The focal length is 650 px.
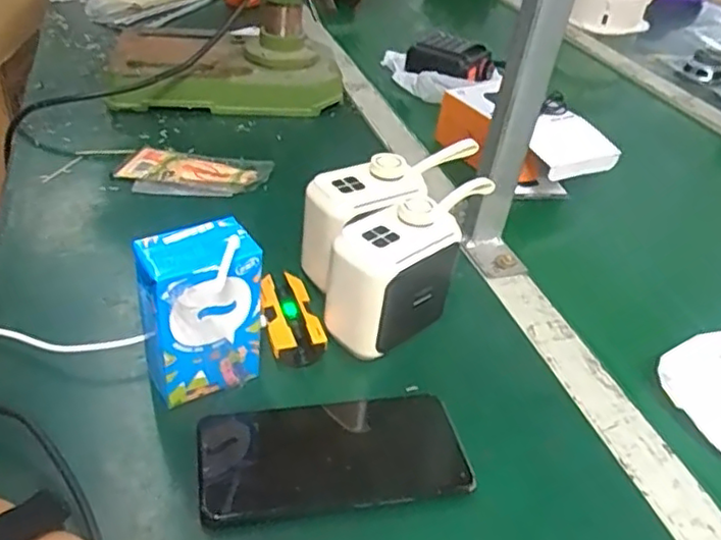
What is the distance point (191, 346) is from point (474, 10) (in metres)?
1.46

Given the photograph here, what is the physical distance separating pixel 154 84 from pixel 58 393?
1.397 ft

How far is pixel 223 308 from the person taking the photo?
0.39m

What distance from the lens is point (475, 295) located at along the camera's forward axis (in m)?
0.54

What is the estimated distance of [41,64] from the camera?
34.19 inches

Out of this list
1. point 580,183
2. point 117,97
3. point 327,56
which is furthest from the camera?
point 580,183

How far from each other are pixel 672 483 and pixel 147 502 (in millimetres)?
312

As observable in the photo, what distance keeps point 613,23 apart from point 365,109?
0.61 m

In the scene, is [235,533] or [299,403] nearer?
[235,533]

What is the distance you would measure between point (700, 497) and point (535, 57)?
0.31 meters

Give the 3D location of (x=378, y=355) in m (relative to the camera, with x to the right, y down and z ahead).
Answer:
(0.012, 0.058, 0.451)

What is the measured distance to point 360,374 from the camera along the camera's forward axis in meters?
0.45

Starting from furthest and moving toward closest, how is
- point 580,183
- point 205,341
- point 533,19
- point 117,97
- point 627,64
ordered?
point 580,183
point 627,64
point 117,97
point 533,19
point 205,341

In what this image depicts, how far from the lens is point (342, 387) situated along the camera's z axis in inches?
17.25

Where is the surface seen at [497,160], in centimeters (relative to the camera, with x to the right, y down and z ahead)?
(10.9, -8.8, 53.2)

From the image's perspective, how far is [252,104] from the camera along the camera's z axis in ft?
2.57

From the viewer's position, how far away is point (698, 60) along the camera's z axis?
1016mm

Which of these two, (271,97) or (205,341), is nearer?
(205,341)

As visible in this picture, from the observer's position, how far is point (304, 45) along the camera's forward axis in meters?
0.82

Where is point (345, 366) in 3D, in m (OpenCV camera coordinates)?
(-0.011, 0.067, 0.456)

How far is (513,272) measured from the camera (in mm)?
568

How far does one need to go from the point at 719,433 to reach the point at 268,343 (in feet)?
0.98

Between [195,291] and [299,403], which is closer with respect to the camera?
[195,291]
